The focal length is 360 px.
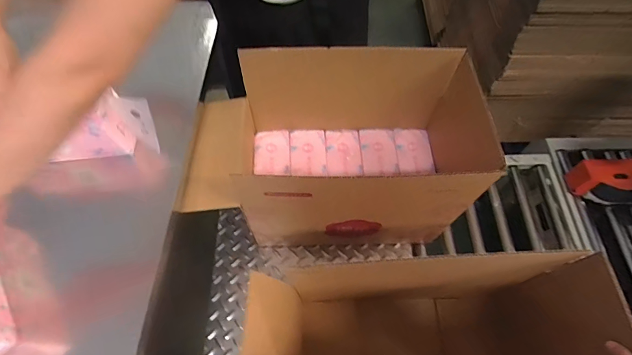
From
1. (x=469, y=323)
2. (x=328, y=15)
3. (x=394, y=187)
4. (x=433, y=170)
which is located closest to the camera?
(x=394, y=187)

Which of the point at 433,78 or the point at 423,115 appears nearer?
the point at 433,78

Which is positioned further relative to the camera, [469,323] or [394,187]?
[469,323]

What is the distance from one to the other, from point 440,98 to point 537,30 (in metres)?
0.780

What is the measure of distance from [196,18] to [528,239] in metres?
0.986

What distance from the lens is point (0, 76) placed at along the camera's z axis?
56.2cm

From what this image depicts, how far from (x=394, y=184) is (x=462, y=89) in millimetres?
255

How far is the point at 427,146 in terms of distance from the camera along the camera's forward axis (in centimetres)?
87.4

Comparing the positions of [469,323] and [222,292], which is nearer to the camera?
[469,323]

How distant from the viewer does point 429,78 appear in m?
0.775

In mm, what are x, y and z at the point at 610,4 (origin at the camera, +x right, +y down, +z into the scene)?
(753, -443, 930)

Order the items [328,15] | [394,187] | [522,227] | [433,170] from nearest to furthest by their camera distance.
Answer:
[394,187]
[328,15]
[433,170]
[522,227]

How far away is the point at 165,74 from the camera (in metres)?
0.788

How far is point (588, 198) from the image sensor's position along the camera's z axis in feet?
3.066

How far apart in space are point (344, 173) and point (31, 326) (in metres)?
0.640

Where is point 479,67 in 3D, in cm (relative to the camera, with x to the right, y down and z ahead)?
(54.7, -36.7, 121.3)

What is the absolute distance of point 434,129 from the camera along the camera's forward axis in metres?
0.841

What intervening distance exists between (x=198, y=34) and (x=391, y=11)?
149.0 centimetres

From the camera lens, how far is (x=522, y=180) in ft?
3.282

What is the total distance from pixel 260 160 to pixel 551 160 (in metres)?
0.785

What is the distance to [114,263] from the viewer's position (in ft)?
2.597

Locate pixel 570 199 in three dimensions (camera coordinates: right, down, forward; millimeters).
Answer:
(656, 58, 939)

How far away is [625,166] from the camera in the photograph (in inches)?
34.62
